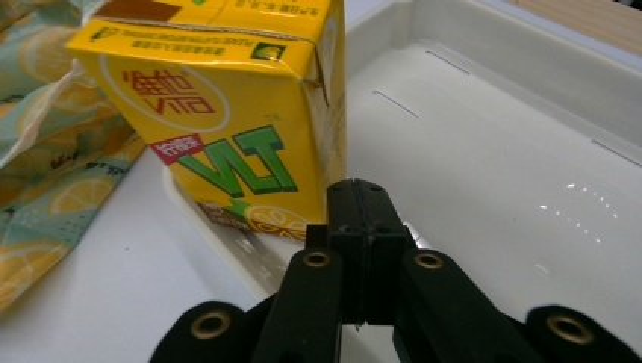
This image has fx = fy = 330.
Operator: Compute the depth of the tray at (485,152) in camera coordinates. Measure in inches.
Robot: 7.4 inches
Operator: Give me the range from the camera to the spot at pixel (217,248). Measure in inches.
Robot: 5.1 inches
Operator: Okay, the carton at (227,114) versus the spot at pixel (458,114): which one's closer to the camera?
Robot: the carton at (227,114)
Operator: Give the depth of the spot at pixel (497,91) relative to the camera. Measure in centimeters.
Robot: 21.2 centimeters
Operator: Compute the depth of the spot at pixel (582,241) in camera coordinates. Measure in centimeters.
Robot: 15.9 centimeters
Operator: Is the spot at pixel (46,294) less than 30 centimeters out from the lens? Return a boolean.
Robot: true
